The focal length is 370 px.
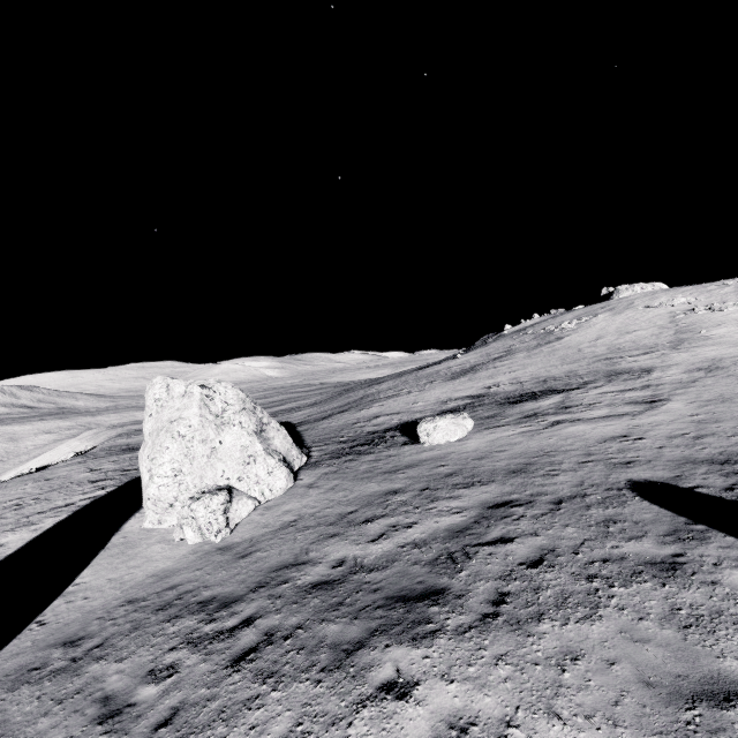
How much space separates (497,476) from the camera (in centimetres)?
1212

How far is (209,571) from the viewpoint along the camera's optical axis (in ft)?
35.9

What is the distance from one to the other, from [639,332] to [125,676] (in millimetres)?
46309

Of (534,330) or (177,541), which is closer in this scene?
(177,541)

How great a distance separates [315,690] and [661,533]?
722cm

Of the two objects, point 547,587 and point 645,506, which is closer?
point 547,587

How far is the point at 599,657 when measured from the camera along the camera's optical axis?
5066 mm

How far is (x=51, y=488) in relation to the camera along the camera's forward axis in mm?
29672

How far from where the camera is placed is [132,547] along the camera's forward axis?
46.9ft

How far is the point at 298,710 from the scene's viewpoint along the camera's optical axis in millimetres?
5402

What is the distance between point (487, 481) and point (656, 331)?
36371 millimetres

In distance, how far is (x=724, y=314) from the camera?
1438 inches

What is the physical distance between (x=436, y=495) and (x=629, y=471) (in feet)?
18.4

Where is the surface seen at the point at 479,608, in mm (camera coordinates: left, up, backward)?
(-1905, -4139, -6383)

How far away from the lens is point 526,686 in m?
4.85

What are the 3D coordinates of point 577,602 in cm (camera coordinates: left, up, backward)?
(-345, -387, -611)

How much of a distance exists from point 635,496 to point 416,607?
252 inches

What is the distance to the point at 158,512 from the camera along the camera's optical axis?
13.5 metres

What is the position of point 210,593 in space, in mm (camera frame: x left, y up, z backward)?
(4126, -5836, -9602)

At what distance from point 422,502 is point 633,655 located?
6.69 metres

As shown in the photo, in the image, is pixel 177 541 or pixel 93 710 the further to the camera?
pixel 177 541

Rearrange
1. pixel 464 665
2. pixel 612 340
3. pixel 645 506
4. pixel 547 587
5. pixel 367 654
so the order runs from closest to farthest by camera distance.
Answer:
1. pixel 464 665
2. pixel 367 654
3. pixel 547 587
4. pixel 645 506
5. pixel 612 340

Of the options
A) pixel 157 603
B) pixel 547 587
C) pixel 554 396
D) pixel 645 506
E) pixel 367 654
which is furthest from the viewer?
pixel 554 396
